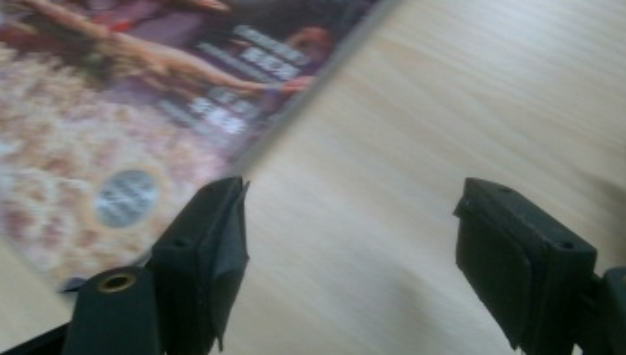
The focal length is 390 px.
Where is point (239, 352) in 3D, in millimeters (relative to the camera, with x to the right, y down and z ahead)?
(-24, 57, 127)

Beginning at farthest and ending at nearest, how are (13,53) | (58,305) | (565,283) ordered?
(13,53) > (58,305) > (565,283)

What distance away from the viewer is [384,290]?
13.5 cm

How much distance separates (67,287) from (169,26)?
120 millimetres

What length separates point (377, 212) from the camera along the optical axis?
0.148m

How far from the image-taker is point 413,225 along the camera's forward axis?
145 millimetres

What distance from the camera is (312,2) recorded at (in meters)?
0.186

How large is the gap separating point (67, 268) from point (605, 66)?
23.6 cm

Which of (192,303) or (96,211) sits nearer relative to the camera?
(192,303)

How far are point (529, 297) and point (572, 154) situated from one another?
11.6 cm

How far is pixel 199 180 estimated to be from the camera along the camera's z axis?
0.480 ft

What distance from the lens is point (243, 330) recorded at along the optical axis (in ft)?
0.427

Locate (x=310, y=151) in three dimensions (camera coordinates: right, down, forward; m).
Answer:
(-0.001, -0.011, 0.160)

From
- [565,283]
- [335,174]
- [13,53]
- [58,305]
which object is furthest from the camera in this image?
[13,53]

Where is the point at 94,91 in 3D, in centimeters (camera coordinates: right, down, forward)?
(-9.3, -3.7, 16.8)

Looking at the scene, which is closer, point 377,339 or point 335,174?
point 377,339

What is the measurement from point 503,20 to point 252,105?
0.433ft

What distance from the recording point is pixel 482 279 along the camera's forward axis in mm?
84

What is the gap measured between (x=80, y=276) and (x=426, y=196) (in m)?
0.124

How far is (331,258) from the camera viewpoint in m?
0.140

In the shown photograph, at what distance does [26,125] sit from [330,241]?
13.2 cm

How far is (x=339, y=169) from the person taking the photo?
6.14 inches
